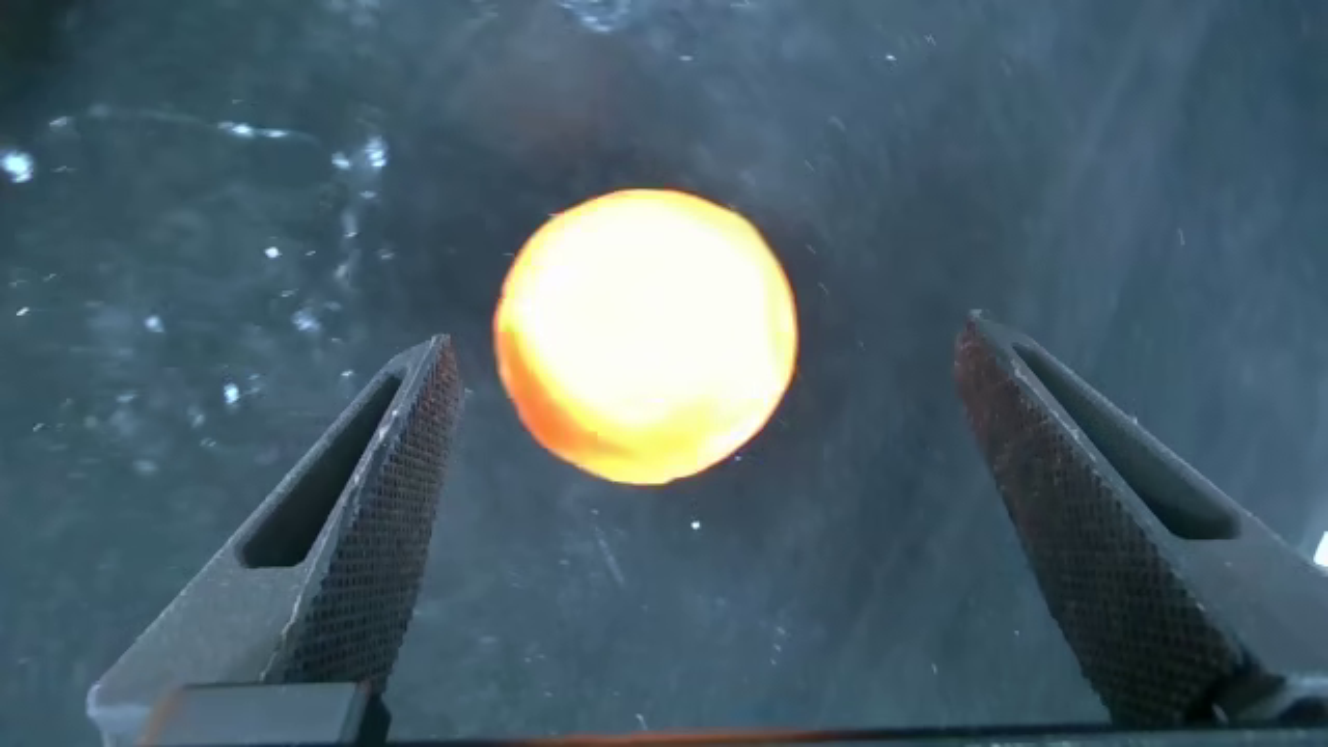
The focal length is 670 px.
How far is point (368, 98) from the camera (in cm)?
18.0
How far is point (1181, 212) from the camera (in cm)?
22.0
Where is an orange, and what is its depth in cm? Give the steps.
Position in the image: (644, 318)
Opposite edges: (510, 399), (780, 271)
Apparent size = sqrt((780 - 510)^2 + (399 - 271)^2) = 299 px
Real size: about 6.4 cm
Depth = focal length * real size / apparent size = 670 * 6.4 / 299 = 14.3 cm
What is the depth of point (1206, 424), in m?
0.226
